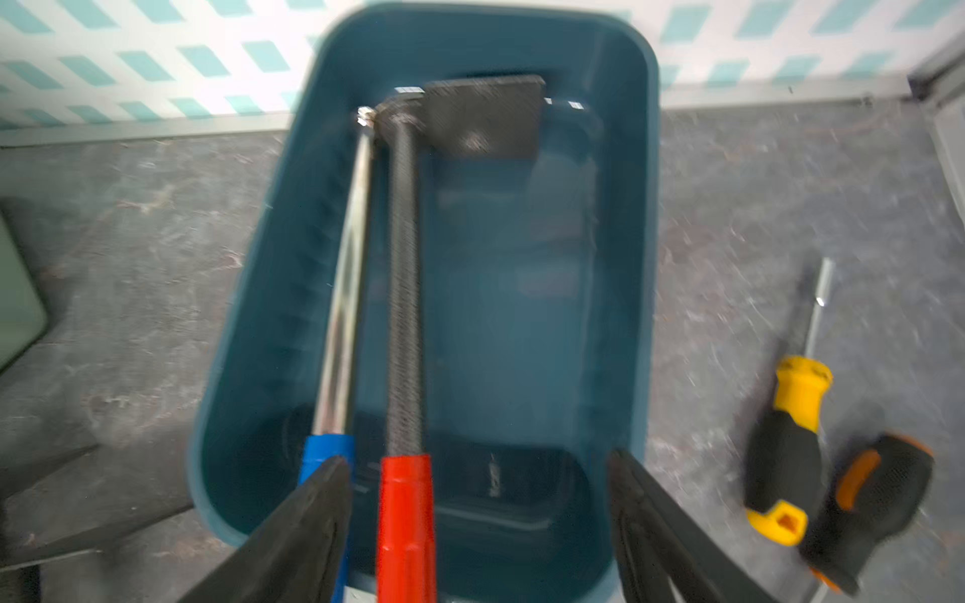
Prompt: After a horizontal flip of the picture, would the blue handle located at (333, 444) sit further to the right or left than the screwdriver located at (782, 482)?
Response: right

Prompt: In the camera view, is neither 'the gripper is left of the screwdriver located at (782, 482)' nor 'the screwdriver located at (782, 482) is right of the gripper' false?
Response: yes

Prompt: Which side, right or left, should the arm veer to deliberately nudge the blue handle located at (333, 444)?
Response: left

